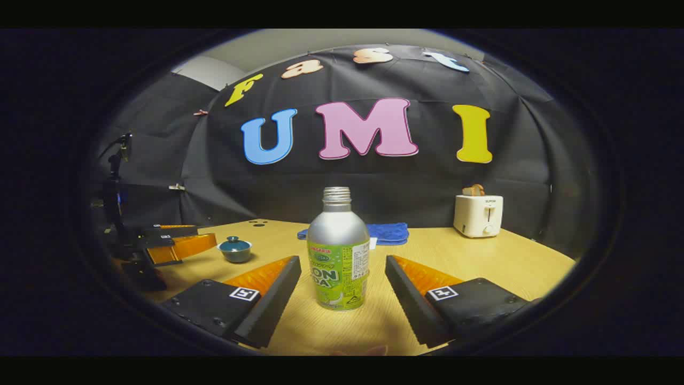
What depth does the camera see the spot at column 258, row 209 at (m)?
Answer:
about 0.767 m
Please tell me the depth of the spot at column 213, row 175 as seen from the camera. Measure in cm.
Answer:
about 57.0 cm
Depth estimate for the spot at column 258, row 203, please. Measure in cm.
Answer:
about 75.9 cm
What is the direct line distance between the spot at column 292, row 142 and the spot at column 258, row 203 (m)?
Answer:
about 0.390 m
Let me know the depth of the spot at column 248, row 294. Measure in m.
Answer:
about 0.065 m
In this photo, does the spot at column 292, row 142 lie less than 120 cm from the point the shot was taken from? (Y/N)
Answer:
Y
